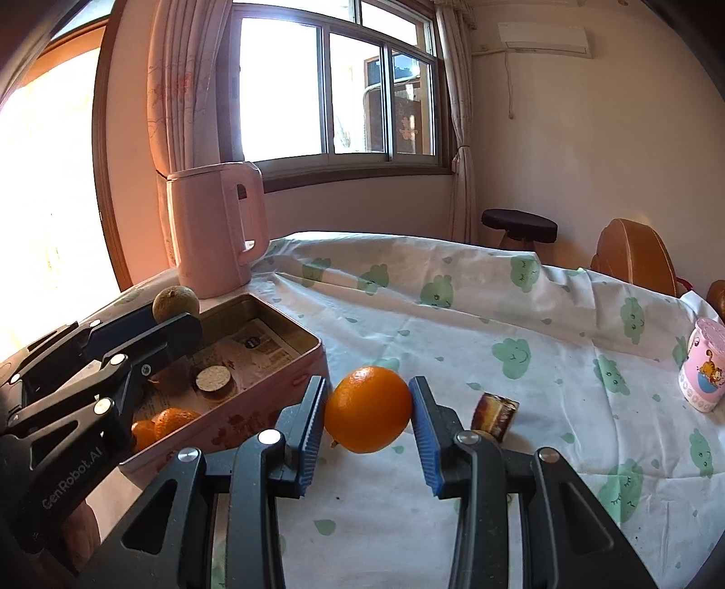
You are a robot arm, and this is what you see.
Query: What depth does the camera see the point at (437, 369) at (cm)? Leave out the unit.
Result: 25.1
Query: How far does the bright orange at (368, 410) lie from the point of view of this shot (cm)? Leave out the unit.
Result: 10.0
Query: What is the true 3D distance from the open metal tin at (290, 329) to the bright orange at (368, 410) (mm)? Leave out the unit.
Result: 177
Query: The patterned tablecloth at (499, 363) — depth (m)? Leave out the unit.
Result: 0.252
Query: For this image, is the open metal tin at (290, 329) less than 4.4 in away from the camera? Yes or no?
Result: no
